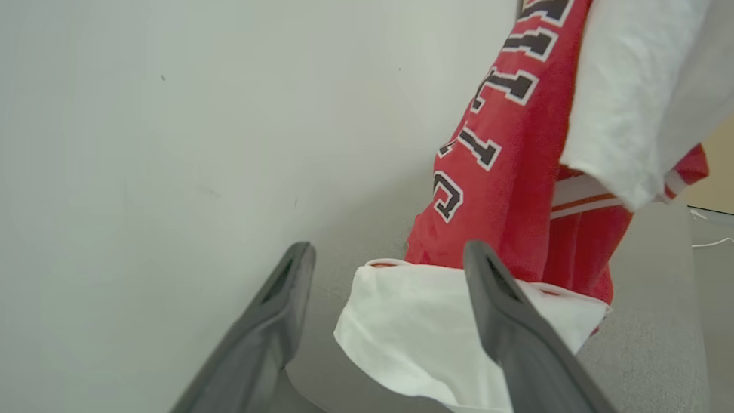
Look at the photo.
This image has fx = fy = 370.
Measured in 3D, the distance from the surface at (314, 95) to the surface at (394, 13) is 29.7 centimetres.
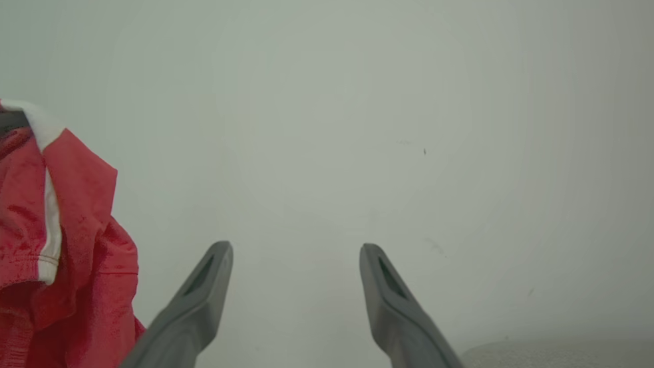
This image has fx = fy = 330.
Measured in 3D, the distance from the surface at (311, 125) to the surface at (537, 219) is 40.8 centimetres.
